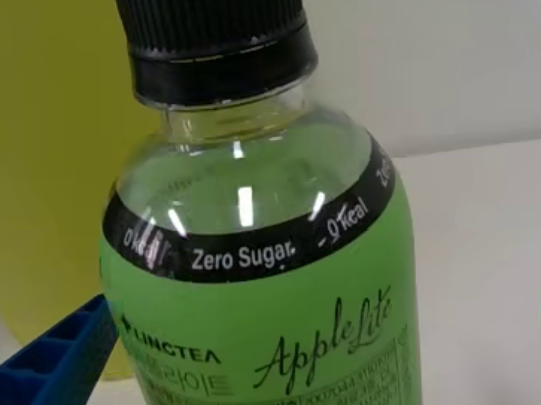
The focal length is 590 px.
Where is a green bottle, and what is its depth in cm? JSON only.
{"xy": [283, 328], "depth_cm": 9.2}
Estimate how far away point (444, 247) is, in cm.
33.8
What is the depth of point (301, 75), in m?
0.098
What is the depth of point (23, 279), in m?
0.248
